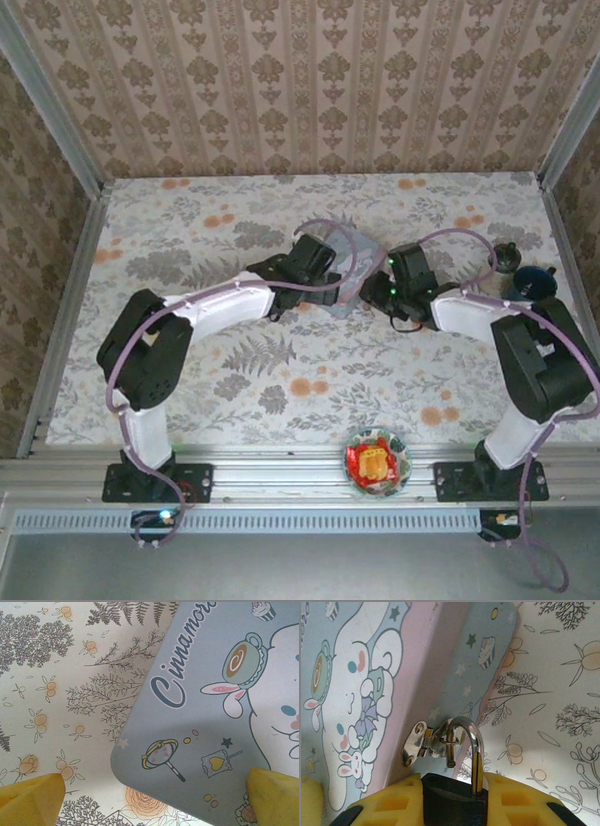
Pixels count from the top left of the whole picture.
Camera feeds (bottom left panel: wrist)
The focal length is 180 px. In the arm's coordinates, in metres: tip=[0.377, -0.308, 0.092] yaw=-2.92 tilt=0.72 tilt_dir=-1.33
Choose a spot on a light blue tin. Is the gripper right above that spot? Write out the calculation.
Light blue tin: at (210, 719)
Going straight down, the gripper lands at: (154, 780)
Offset right in the picture ≈ 0.031 m
Offset up in the picture ≈ 0.031 m
Picture right, in the arm's axes = (cos(yaw), sin(yaw)) = (cos(-2.92), sin(-2.92)) = (-0.976, -0.220)
Picture up, in the arm's axes = (-sin(yaw), cos(yaw)) = (0.220, -0.976)
Move = offset right × picture right + offset up × picture up = 0.031 × (-0.976, -0.220) + 0.031 × (0.220, -0.976) = (-0.023, -0.037) m
Target = tip + move = (0.377, -0.308) + (-0.023, -0.037) = (0.354, -0.345) m
Length of the move = √((-0.023)² + (-0.037)²) = 0.044 m
Lined up (within 0.02 m)? 0.044 ≥ 0.02, so no
